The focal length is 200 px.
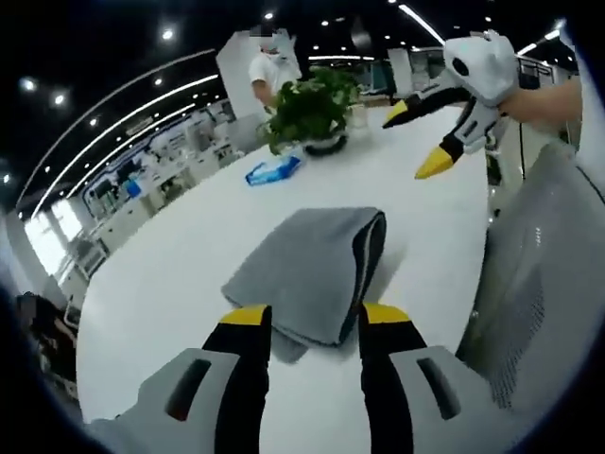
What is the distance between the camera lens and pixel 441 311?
0.172 meters

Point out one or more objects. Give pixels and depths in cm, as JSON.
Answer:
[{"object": "potted plant", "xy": [307, 109], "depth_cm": 56.7}, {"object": "white bench", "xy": [170, 284], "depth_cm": 34.7}, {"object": "blue packet", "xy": [272, 170], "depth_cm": 61.3}, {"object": "folded grey towel", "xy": [312, 270], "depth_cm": 23.4}]

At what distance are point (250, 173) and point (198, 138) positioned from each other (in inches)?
124.03

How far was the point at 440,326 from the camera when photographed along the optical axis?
159 millimetres

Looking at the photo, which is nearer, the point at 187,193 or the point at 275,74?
the point at 187,193

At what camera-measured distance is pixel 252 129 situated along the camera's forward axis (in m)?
2.390

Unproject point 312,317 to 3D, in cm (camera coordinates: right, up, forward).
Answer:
(0.2, -10.1, 19.3)

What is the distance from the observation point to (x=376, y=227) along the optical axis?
0.790 feet

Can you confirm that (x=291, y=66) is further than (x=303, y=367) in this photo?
Yes

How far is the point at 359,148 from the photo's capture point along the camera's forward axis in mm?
670

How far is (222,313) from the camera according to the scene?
0.848ft

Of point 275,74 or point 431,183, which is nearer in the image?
point 431,183

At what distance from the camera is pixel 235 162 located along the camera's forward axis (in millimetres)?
1089

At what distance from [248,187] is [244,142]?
208.3 centimetres

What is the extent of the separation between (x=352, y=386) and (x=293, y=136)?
64.8 centimetres

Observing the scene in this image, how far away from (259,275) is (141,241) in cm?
74.4

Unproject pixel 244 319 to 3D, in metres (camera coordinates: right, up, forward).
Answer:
(-0.031, -0.047, 0.083)

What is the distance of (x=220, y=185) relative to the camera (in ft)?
2.575
